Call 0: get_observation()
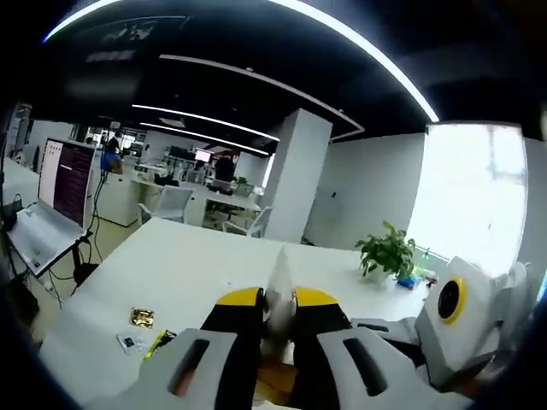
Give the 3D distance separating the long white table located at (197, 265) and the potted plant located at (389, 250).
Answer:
0.96 m.
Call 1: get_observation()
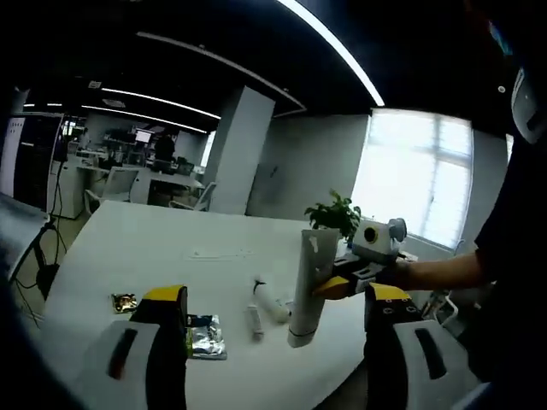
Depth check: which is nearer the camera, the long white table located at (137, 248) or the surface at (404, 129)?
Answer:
The long white table located at (137, 248).
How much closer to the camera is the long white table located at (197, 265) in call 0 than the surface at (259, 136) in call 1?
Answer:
2.56 m.
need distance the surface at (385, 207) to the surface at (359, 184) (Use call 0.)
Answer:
0.81 m.
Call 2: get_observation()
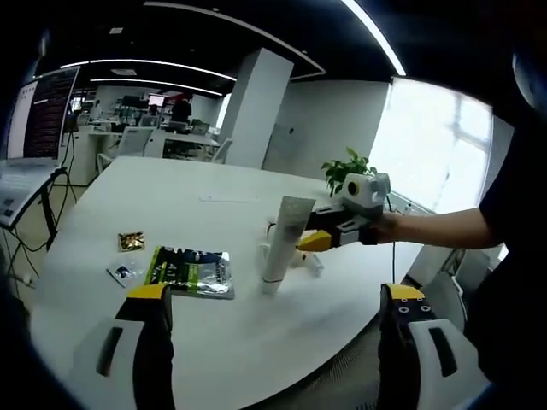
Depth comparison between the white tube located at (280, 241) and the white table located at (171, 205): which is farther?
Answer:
The white table.
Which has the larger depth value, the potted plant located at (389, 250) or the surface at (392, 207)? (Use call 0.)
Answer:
The surface at (392, 207).
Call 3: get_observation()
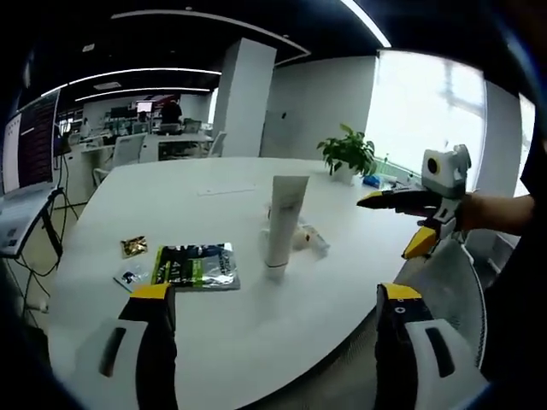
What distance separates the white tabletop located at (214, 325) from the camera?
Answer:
0.20 m.
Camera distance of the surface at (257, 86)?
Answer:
2.70 m.
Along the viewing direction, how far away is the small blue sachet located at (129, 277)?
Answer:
0.23 m.
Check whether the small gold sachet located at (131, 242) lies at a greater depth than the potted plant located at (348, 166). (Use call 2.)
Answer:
No.
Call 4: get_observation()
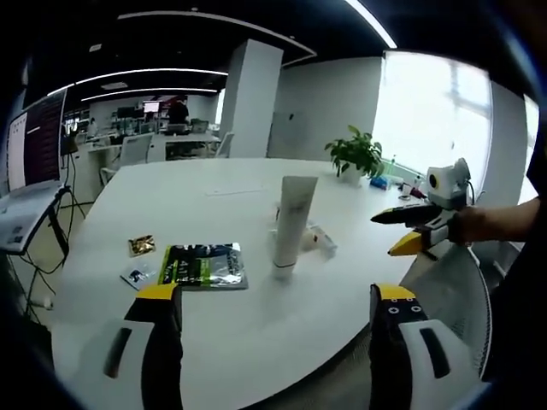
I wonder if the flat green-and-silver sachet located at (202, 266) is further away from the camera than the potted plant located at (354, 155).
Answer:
No.
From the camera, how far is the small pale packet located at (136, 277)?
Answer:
0.23 m.
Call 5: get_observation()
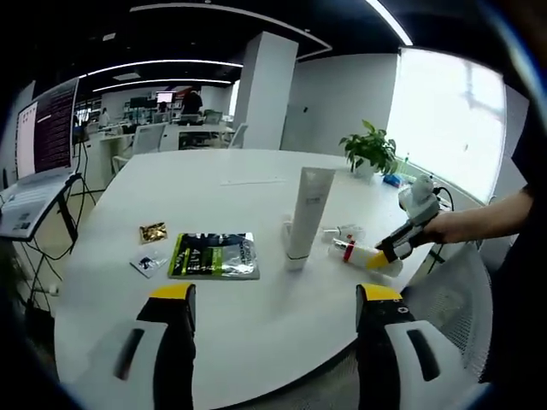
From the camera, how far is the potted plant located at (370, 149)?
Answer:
0.92 m.
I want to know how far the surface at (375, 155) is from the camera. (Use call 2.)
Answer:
2.37 m.
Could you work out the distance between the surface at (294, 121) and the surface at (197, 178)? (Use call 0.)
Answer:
2.20 m.
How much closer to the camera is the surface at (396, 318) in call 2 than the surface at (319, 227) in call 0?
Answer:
3.93 m.
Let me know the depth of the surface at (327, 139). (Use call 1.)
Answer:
3.08 m.
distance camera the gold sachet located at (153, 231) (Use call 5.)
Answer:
0.33 m.
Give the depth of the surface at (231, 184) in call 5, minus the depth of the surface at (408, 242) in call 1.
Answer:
-1.26 m.
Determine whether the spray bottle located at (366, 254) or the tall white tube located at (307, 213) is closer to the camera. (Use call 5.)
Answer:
The tall white tube.
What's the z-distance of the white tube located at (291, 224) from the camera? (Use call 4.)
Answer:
0.27 m.
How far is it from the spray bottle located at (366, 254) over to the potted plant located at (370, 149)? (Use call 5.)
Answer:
0.82 m.
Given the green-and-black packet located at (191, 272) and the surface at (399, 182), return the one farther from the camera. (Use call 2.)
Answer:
The surface at (399, 182).
